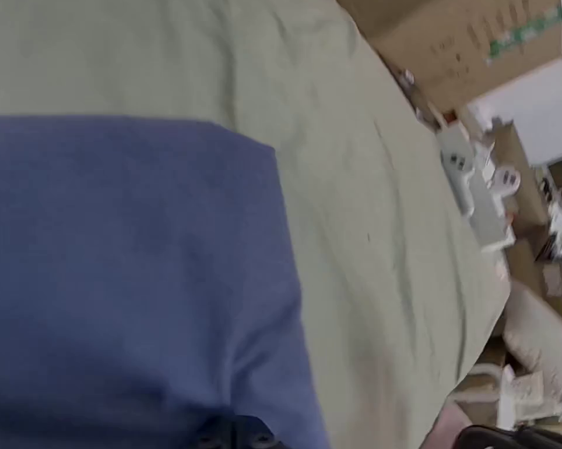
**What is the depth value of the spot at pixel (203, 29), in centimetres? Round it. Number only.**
21

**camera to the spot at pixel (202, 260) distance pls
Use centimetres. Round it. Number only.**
13

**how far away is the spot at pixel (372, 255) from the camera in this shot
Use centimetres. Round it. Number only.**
24

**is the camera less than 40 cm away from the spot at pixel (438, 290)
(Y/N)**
Y

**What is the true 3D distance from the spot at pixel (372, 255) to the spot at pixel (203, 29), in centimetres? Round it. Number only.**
20

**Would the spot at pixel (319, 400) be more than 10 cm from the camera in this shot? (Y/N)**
Y

